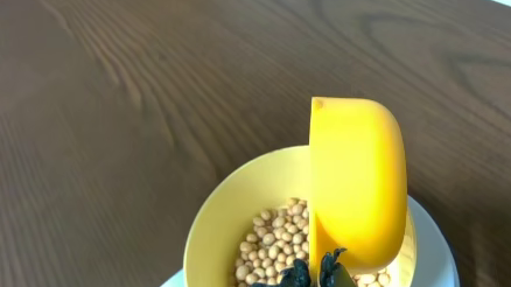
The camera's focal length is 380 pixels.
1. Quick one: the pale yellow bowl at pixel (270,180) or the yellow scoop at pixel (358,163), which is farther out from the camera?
pale yellow bowl
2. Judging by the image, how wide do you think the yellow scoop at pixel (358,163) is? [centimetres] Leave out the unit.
2.9
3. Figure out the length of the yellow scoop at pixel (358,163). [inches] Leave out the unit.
2.2
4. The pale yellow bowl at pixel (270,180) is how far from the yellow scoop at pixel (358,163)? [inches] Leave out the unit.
5.2
